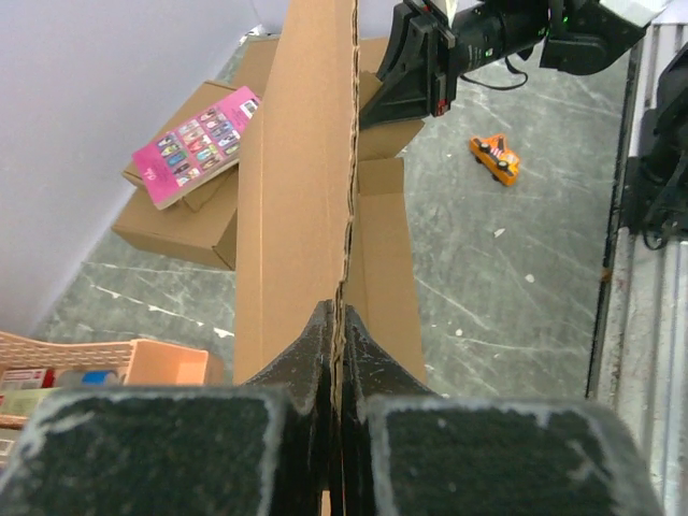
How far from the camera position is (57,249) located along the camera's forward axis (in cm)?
64.1

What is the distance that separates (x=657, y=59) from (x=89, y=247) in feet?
3.00

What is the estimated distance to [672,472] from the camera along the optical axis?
1.226 feet

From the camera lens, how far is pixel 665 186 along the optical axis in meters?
0.48

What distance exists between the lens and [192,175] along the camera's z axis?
0.55 meters

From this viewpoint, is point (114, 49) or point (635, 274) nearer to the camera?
point (635, 274)

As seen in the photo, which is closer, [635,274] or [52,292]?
[635,274]

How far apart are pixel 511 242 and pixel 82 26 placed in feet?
2.17

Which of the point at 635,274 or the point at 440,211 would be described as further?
the point at 440,211

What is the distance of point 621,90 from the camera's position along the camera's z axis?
59.7 cm

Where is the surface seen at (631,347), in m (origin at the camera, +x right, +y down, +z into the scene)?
(0.298, 0.090, 0.430)

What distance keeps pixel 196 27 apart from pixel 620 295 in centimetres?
80.9

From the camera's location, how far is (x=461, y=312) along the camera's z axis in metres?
0.49

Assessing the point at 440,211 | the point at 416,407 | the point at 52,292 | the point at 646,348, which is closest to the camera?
the point at 416,407

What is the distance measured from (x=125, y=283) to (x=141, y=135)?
0.27 m

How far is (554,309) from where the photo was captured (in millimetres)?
467

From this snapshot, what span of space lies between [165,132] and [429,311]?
0.46 m

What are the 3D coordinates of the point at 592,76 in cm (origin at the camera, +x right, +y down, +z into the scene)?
(37.2, -27.5, 62.0)

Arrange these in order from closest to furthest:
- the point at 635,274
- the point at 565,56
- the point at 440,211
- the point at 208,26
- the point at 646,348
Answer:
the point at 565,56 → the point at 646,348 → the point at 635,274 → the point at 440,211 → the point at 208,26

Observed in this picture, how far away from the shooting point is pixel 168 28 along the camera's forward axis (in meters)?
0.72

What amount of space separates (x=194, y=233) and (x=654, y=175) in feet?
1.89

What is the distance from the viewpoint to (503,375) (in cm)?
44.4

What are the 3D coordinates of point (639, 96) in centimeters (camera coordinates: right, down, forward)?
(41.4, -23.0, 58.1)
